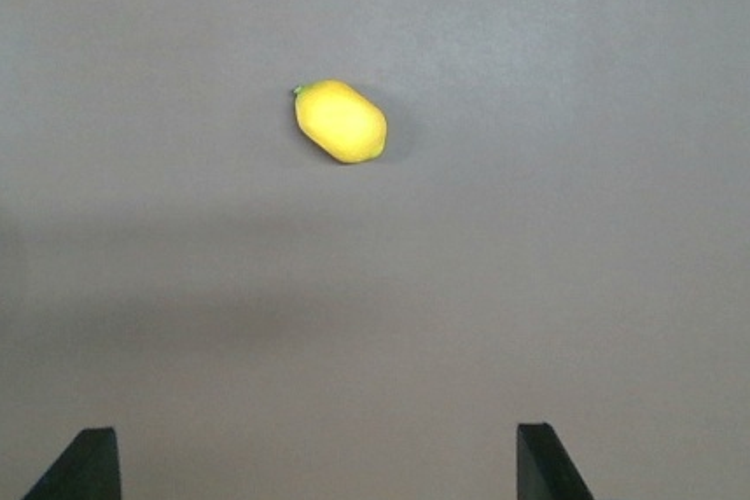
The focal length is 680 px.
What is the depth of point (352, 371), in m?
0.649
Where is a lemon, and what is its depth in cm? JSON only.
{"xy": [347, 125], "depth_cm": 56.5}
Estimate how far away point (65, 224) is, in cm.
63.1
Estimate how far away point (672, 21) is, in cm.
61.9
